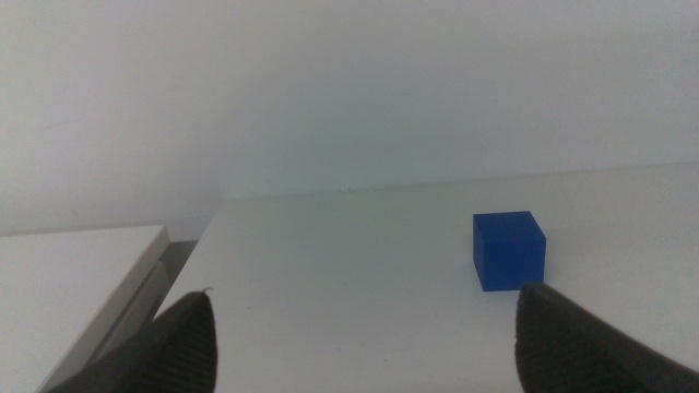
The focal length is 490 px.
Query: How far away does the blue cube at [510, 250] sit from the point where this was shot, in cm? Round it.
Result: Looks like 40 centimetres.
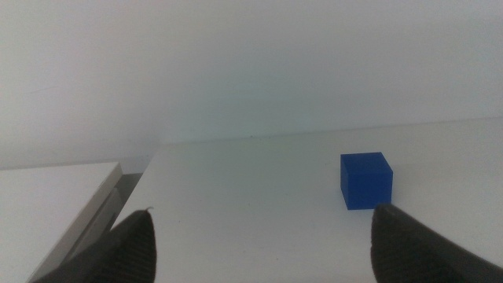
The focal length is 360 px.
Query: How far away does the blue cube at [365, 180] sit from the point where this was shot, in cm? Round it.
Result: Looks like 40 centimetres.
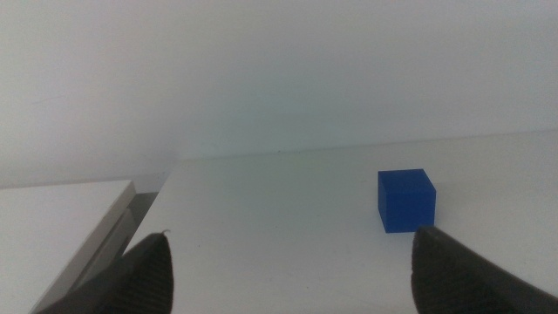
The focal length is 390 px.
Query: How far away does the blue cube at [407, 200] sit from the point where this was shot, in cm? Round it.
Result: Looks like 40 centimetres.
